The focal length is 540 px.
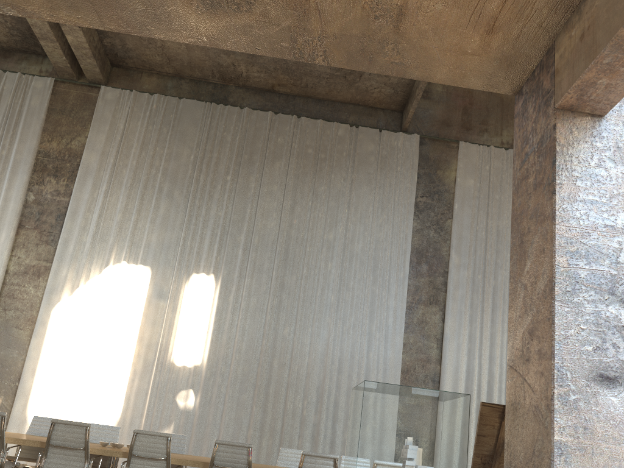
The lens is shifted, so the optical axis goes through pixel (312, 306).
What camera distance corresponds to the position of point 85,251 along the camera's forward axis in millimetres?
11599

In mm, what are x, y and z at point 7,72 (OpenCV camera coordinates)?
(-7133, -5474, 12549)

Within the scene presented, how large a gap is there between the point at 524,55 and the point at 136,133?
10.6 metres

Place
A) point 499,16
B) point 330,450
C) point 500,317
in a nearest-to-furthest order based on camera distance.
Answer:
1. point 499,16
2. point 330,450
3. point 500,317

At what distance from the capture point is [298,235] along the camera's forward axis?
12.1 m

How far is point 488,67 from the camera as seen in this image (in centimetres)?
388

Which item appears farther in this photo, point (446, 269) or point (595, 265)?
point (446, 269)

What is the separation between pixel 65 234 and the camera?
1167cm

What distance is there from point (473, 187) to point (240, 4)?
33.2 ft

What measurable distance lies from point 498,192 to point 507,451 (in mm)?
10531

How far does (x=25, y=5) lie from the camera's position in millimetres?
3847

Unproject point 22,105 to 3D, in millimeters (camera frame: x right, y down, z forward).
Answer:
(-6717, -4667, 12415)

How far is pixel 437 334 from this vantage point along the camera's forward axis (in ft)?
39.1

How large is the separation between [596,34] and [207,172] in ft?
33.6

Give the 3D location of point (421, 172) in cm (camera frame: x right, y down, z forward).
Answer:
(265, -324, 1291)

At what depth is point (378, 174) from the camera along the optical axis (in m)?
12.6

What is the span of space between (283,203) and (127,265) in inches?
147

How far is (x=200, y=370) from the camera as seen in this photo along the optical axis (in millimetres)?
11234

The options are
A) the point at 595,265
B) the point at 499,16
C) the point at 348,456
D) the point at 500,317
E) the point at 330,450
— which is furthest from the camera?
the point at 348,456

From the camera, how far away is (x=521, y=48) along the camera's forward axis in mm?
3663

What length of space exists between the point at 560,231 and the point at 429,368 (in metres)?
8.77

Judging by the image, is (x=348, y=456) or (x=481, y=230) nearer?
(x=481, y=230)

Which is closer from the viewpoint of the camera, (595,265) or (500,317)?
(595,265)
